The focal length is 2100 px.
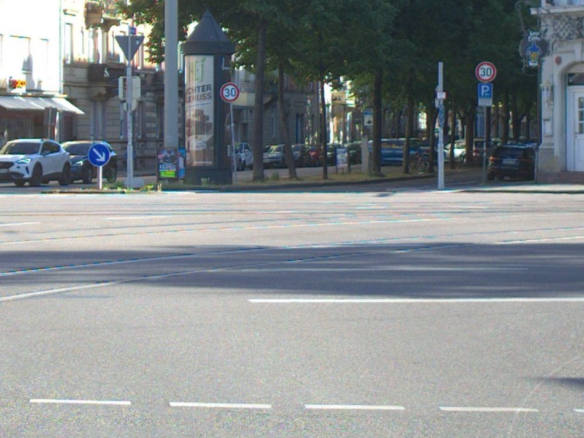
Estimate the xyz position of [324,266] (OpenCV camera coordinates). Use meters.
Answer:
(0.32, 0.46, 20.73)

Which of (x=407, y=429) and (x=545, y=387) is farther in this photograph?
(x=545, y=387)

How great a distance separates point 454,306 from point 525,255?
5881 mm

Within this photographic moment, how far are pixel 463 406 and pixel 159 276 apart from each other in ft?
28.0

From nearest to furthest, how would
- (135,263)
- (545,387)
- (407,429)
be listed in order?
(407,429), (545,387), (135,263)

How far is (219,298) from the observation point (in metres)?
17.2

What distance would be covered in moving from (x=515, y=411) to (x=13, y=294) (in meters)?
7.11

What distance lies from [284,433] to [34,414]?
1.24 m

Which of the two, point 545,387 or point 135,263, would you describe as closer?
point 545,387

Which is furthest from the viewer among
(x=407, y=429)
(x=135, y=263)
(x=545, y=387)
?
(x=135, y=263)

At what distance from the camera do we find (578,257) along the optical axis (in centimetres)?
2257

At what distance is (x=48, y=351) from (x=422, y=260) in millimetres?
9194

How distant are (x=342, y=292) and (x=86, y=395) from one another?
690 cm

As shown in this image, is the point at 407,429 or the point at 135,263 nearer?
the point at 407,429

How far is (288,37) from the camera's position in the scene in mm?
73510

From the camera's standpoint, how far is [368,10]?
6937 cm

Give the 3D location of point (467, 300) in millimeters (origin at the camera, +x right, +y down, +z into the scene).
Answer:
(1435, 661, 17427)

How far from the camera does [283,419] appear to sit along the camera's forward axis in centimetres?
1060

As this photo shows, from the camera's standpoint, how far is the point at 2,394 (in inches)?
442

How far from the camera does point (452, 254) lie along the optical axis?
22.8 metres

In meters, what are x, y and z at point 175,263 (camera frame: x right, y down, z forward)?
(-1.17, 0.44, 21.14)

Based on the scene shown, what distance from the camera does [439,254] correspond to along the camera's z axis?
74.4 ft

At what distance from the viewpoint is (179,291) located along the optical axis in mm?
17726
